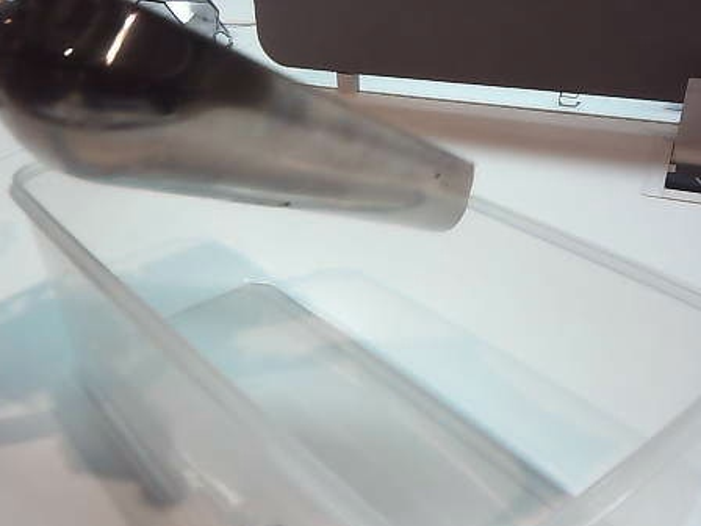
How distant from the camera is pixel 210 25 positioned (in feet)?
2.75

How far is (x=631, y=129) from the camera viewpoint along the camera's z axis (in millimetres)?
620

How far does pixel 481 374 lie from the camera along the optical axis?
0.35 meters

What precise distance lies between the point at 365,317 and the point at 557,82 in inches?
14.01

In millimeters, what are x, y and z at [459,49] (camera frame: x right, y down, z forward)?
(99, -195, 658)

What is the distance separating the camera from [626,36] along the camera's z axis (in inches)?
23.34

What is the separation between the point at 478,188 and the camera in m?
0.54

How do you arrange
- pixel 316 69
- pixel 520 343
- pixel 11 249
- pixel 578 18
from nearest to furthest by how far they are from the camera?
pixel 520 343
pixel 11 249
pixel 578 18
pixel 316 69

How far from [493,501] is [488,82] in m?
0.47

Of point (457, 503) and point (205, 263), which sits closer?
point (457, 503)

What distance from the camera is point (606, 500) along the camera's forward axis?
16.0cm

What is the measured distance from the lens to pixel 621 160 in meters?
0.57

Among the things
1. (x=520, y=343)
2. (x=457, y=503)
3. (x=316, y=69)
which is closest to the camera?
(x=457, y=503)

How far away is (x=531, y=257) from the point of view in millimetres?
293

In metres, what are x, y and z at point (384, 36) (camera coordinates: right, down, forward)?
(0.032, -0.215, 0.683)

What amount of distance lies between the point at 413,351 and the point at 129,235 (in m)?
0.17

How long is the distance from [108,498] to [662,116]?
1.854ft

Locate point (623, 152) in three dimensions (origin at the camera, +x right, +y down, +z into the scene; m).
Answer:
(0.217, -0.088, 0.581)

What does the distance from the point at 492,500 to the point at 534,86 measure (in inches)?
17.94

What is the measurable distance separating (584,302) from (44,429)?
0.804 ft

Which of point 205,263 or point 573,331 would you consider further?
point 205,263

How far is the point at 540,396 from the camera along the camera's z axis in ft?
1.09
